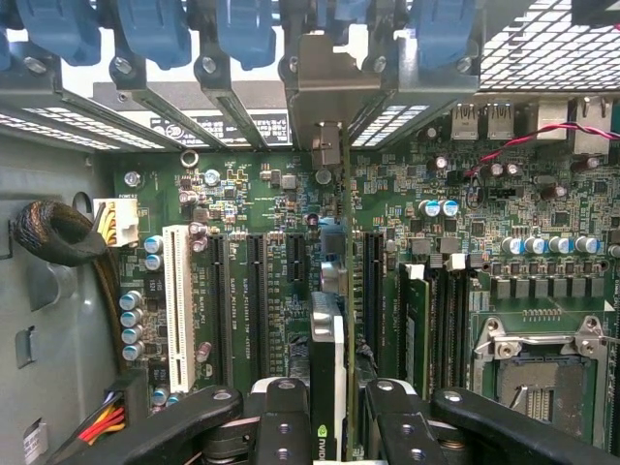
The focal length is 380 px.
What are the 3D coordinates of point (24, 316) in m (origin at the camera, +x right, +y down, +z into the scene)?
(-0.110, 0.031, 0.146)

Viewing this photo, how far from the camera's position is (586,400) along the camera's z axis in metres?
0.214

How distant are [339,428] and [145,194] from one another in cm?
14.8

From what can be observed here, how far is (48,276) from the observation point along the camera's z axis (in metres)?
0.157

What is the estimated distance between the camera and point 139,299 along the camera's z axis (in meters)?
0.202

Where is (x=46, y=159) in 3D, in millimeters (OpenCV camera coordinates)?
(-110, -32, 157)

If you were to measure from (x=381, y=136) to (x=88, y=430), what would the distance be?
180mm

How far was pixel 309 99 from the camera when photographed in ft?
0.331

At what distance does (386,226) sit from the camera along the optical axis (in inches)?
8.04

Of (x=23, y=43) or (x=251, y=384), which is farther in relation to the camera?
(x=251, y=384)

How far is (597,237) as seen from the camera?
207 millimetres

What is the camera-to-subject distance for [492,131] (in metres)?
0.186

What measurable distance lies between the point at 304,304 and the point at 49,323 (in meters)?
0.117

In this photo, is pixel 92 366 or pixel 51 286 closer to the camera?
pixel 51 286

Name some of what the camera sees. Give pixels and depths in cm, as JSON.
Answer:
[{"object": "motherboard", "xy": [263, 200], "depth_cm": 20.2}, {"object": "gpu", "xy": [328, 358], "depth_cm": 13.1}]

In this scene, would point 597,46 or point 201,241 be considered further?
point 201,241

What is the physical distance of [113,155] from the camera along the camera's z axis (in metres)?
0.196

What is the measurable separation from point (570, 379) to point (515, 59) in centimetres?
18.1
